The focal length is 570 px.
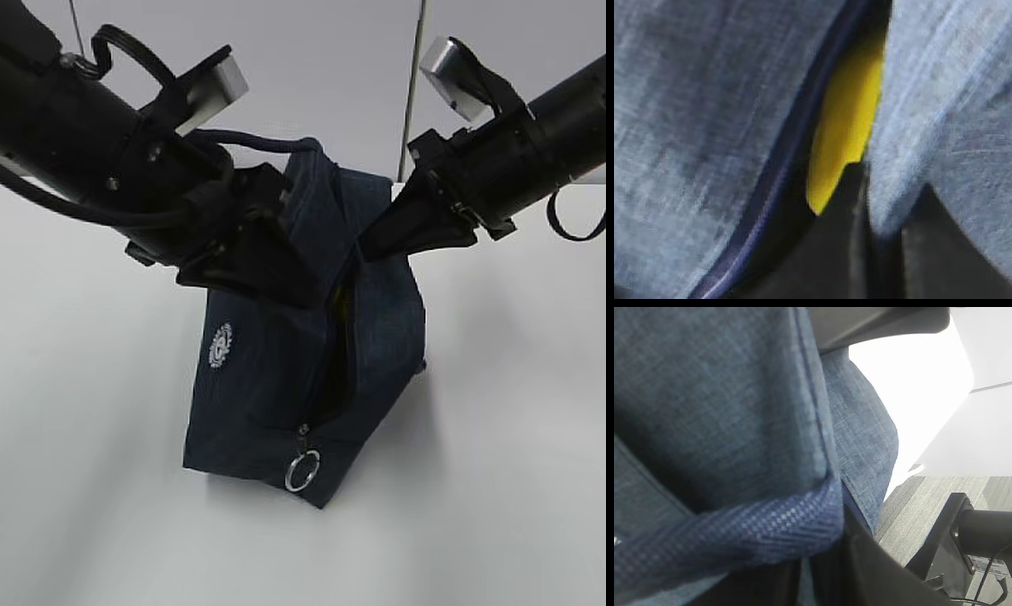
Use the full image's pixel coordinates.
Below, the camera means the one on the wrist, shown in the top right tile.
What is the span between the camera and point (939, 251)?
0.084m

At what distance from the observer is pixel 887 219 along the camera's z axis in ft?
0.323

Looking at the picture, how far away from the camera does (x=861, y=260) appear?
8.5 centimetres

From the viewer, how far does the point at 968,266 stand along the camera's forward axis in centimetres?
8.0

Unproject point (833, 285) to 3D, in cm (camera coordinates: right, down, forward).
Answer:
(0.3, 1.7, 7.8)

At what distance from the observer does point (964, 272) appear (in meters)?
0.079

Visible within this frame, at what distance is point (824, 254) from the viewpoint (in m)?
0.085

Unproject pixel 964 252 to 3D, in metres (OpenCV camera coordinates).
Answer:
(0.022, 0.015, 0.084)

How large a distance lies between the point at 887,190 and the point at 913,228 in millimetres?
13

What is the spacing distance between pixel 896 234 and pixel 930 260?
17 millimetres

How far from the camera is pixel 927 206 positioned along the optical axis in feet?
0.318

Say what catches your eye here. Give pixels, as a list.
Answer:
- yellow lemon [849,120]

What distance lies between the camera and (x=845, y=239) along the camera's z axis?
8.9 centimetres
